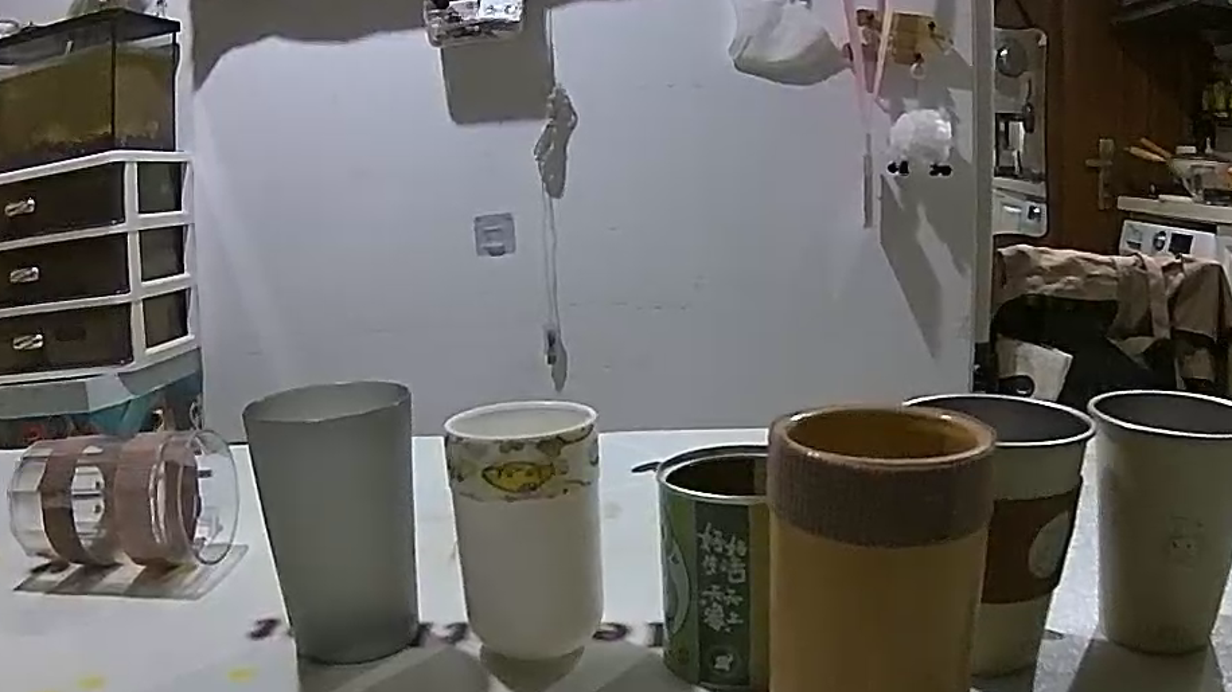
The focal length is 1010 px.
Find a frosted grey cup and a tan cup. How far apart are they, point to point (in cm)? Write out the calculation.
Frosted grey cup: at (326, 448), depth ≈ 38.1 cm
Tan cup: at (880, 496), depth ≈ 28.1 cm
Gap in the image plane ≈ 20.6 cm
Depth gap = 38.1 - 28.1 = 10.0 cm
Total distance = sqrt(gap in the image plane^2 + depth gap^2) = sqrt(20.6^2 + 10.0^2) = 22.9 cm
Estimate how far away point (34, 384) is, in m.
1.044
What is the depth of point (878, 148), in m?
1.262
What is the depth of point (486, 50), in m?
1.215
